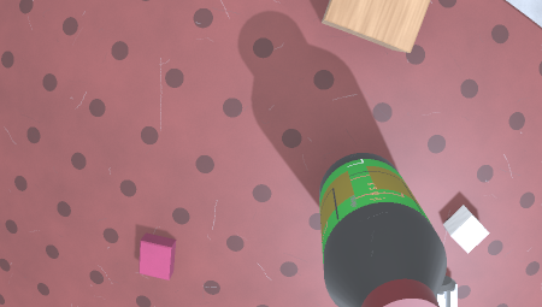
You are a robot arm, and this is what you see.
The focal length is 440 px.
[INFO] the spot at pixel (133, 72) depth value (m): 0.272
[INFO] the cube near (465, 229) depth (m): 0.260
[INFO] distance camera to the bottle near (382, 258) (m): 0.162
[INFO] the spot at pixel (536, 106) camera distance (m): 0.255
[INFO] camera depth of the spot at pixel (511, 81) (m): 0.253
